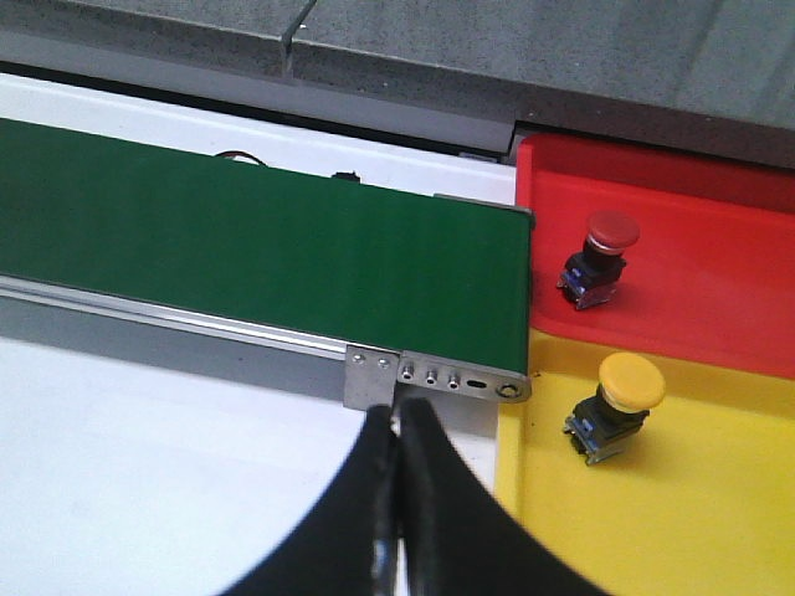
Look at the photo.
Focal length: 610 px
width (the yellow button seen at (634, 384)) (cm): 3.6
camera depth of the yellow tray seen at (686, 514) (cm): 38.3
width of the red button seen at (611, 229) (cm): 3.5
